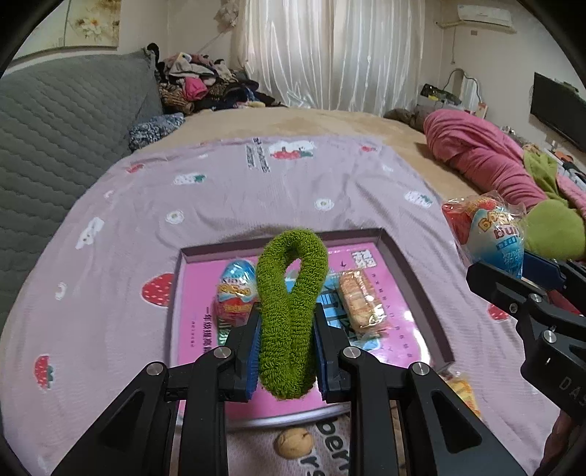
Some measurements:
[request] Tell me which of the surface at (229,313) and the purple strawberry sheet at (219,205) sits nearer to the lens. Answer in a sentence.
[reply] The nearer to the camera, of the surface at (229,313) and the purple strawberry sheet at (219,205), is the surface at (229,313).
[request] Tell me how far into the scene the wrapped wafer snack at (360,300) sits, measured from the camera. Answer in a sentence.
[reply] The wrapped wafer snack at (360,300) lies at roughly 0.243 metres from the camera.
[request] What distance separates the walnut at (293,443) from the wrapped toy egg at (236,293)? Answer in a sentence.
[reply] The Euclidean distance from the walnut at (293,443) to the wrapped toy egg at (236,293) measures 0.158 metres.
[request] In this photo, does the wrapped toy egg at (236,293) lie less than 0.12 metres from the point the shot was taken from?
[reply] nope
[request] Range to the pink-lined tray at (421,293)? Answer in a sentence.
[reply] From where the picture was taken, the pink-lined tray at (421,293) is about 0.254 metres away.
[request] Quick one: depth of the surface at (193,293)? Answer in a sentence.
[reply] The surface at (193,293) appears at a camera distance of 0.273 metres.
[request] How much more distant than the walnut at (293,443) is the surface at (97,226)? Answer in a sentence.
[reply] The front-to-back separation from the walnut at (293,443) back to the surface at (97,226) is 0.204 metres.
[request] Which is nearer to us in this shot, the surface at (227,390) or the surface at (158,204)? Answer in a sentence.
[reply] Out of the surface at (227,390) and the surface at (158,204), closest to the camera is the surface at (227,390).
